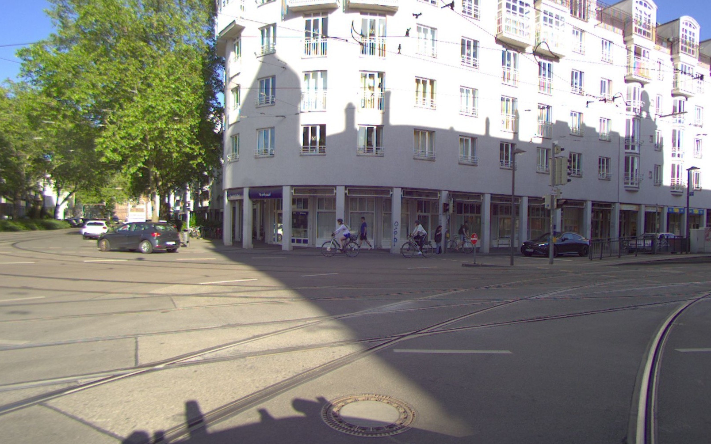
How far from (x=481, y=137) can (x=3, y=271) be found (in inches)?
920

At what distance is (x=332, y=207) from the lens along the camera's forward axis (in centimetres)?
2620

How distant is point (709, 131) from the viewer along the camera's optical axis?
130ft

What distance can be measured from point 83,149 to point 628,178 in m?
48.2

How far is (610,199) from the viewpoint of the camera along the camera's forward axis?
32.2m

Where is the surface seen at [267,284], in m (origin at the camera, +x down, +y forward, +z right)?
(1.12, 8.16, -1.65)

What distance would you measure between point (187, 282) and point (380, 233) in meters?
19.1

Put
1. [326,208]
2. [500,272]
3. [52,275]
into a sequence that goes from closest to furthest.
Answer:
[52,275], [500,272], [326,208]

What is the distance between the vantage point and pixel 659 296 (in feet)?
27.1

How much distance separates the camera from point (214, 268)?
34.4ft

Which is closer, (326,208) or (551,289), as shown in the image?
(551,289)

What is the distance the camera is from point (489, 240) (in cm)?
3046

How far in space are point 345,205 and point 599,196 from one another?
762 inches

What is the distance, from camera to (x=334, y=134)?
75.5ft

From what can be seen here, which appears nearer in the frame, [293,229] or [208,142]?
[293,229]

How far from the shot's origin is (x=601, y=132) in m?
31.9

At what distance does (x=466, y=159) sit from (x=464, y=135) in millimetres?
1363

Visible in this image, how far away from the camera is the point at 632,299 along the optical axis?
25.7 feet

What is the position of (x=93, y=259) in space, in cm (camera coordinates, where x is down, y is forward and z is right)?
(100, 1225, -732)

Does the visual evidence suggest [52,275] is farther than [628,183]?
No

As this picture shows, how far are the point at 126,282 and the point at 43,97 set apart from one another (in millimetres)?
26398

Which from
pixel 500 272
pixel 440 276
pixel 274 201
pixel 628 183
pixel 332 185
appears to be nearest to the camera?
pixel 440 276

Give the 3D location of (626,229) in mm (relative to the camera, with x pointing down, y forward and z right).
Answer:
(655, 38715, 24371)
